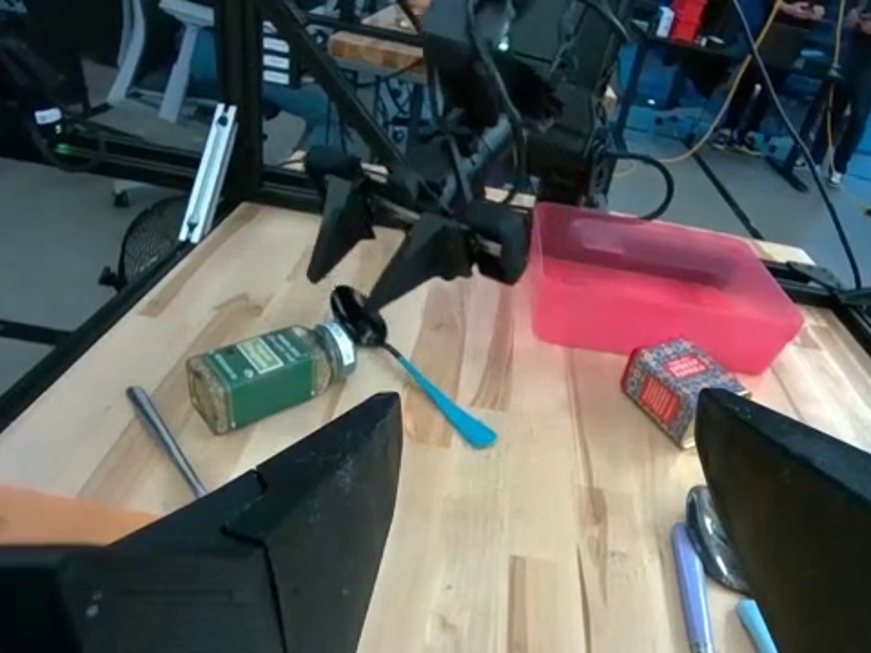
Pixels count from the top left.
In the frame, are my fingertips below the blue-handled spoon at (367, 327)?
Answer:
yes
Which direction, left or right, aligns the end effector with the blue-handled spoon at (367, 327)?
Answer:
left
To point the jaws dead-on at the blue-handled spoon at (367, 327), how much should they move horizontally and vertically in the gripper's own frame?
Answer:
left by 5.0 inches, down by 4.7 inches
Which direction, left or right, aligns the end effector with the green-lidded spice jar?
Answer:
left
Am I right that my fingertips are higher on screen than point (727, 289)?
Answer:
no
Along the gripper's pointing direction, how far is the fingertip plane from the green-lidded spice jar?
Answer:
9.8 inches
